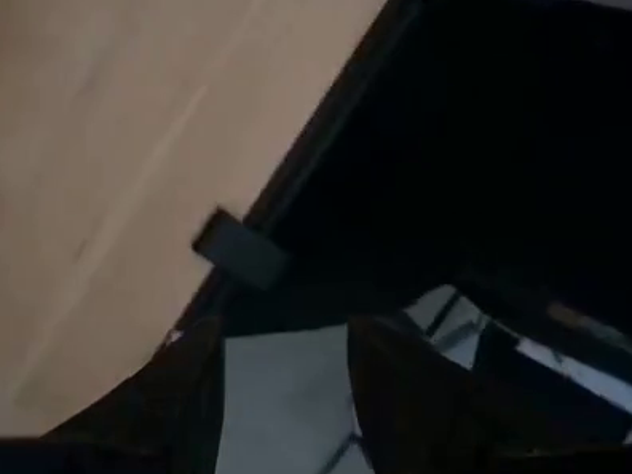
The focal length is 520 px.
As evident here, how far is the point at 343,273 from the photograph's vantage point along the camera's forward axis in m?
0.336

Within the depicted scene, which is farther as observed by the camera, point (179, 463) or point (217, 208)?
point (217, 208)

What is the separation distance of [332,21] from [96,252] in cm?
15.4

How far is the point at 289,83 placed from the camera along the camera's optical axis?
0.249 metres

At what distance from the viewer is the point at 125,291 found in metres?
0.239

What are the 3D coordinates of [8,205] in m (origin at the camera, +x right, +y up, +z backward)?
(-0.120, 0.013, -0.188)

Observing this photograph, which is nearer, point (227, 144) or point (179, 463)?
point (179, 463)

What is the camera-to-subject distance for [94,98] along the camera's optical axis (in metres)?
0.193

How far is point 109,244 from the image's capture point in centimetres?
22.3

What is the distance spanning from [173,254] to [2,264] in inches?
3.06

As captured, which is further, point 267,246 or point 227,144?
point 267,246

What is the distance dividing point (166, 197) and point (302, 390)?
196 millimetres

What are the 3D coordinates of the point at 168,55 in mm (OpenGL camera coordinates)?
(-60, 74, -204)

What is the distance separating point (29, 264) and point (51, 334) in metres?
0.039

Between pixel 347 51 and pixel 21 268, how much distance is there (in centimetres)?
18.4

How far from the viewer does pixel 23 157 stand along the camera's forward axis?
18.4 cm

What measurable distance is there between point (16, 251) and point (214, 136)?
0.325 feet

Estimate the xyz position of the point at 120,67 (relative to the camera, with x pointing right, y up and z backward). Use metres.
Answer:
(-0.076, 0.066, -0.194)

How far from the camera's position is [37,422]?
23.8cm

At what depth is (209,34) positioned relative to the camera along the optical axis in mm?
212

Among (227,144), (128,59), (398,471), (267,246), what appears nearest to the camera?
(398,471)

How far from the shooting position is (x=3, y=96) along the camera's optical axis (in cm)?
17.1

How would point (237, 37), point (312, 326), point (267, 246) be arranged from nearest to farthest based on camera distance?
point (237, 37) → point (267, 246) → point (312, 326)
